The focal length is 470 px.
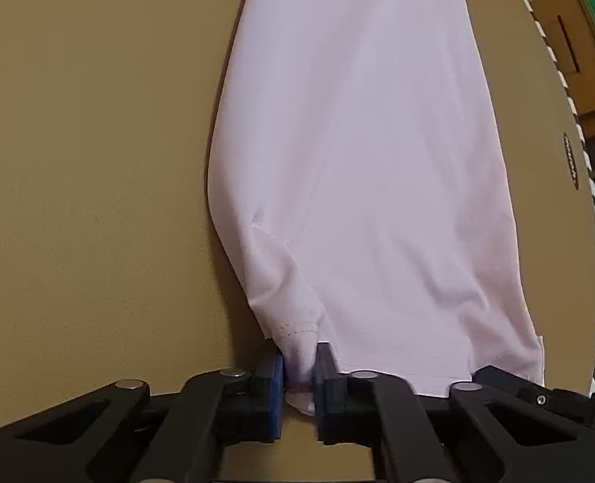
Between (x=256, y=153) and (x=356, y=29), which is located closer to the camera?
(x=256, y=153)

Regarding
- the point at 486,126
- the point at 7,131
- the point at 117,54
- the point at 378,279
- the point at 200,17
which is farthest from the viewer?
the point at 486,126

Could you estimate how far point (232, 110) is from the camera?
0.517 ft

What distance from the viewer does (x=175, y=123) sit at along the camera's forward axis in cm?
14.7

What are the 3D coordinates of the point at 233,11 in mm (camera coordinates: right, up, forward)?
(-26, 93, 175)

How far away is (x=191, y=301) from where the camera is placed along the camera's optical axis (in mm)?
138

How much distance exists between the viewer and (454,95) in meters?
0.264

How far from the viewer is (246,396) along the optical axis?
10.4 centimetres

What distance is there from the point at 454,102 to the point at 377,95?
0.076 m

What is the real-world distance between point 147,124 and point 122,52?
27 millimetres

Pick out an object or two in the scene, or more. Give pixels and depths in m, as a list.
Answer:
- pale pink garment [367,104]: 0.205 m
- round tan table [7,85]: 0.111 m

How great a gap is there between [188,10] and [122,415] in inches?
5.67

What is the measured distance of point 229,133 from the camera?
15.4 centimetres

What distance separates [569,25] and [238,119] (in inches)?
43.59

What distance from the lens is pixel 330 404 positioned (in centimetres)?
10.4

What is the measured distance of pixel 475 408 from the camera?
8.5 centimetres

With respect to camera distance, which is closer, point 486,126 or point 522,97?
point 486,126

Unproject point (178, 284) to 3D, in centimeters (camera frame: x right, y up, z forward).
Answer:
(-3.5, -1.3, 13.7)
